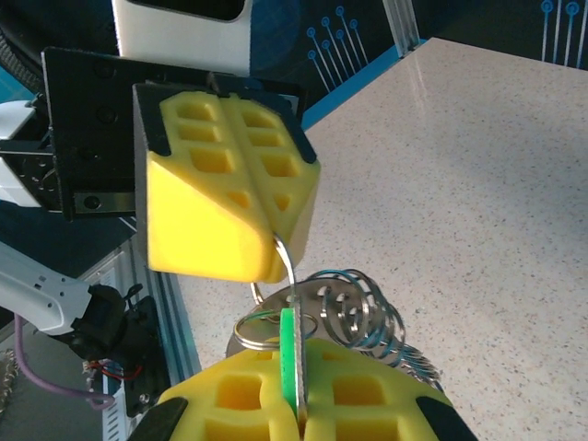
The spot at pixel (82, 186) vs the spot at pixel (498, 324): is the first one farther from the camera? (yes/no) no
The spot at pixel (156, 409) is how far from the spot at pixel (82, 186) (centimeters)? 11.2 centimetres
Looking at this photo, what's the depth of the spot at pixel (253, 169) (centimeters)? 9.9 centimetres
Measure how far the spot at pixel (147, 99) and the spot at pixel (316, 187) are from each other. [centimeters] 5.6 centimetres
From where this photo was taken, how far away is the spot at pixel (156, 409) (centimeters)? 6.1 centimetres
